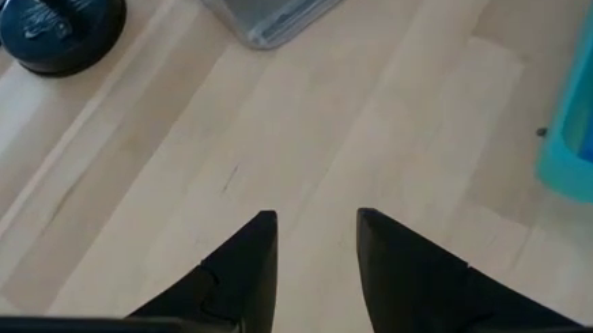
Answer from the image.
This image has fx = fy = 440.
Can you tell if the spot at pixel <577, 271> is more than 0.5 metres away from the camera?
No.
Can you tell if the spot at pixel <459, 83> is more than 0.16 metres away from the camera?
Yes.
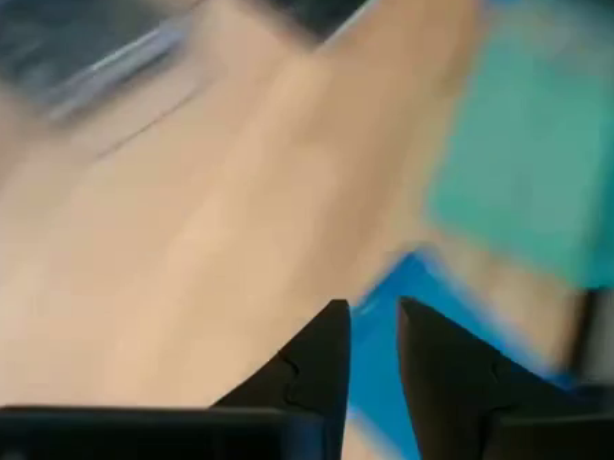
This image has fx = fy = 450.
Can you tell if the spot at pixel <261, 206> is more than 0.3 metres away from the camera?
Yes.
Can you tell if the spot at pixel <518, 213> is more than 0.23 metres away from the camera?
Yes.
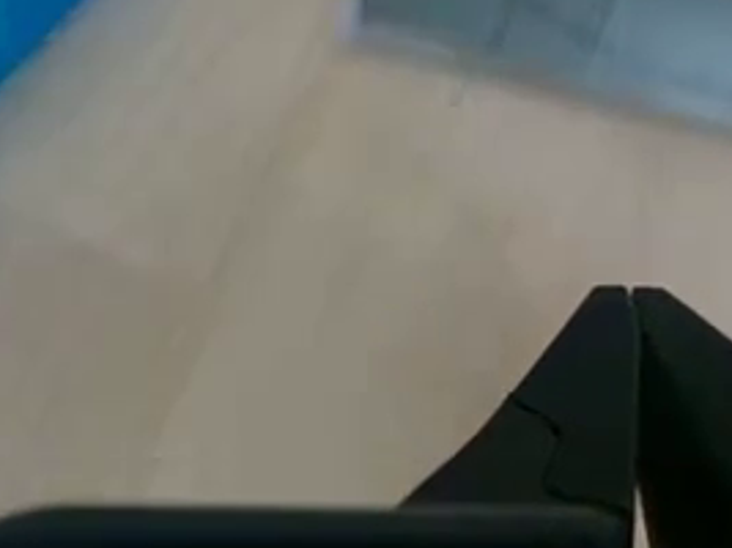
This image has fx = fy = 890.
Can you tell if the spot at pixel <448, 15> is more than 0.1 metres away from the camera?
Yes.
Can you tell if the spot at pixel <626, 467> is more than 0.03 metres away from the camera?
Yes.
